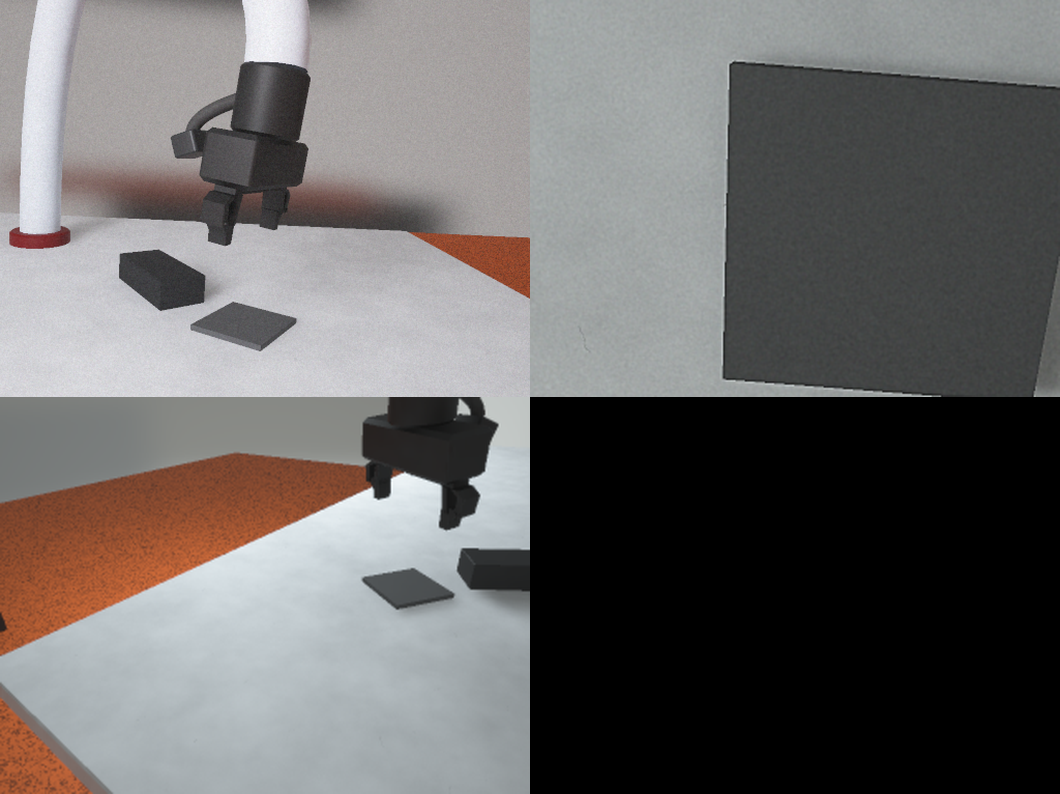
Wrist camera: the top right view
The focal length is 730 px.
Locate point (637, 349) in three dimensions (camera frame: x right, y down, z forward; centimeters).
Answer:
(-4.1, 4.0, 19.4)

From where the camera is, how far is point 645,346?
19.4cm

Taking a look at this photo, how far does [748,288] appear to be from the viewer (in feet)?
0.589

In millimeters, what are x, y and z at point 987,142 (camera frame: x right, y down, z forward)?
(44, -13, 163)

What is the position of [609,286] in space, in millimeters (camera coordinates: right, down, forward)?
(-47, 23, 189)

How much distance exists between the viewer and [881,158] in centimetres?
16.7

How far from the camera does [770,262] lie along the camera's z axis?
0.177 meters

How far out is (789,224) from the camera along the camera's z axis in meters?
0.174

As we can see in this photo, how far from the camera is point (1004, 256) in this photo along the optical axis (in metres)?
0.171

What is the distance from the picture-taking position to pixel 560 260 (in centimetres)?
18.8

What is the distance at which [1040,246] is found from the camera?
0.170 meters

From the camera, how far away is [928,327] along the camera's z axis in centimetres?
17.8
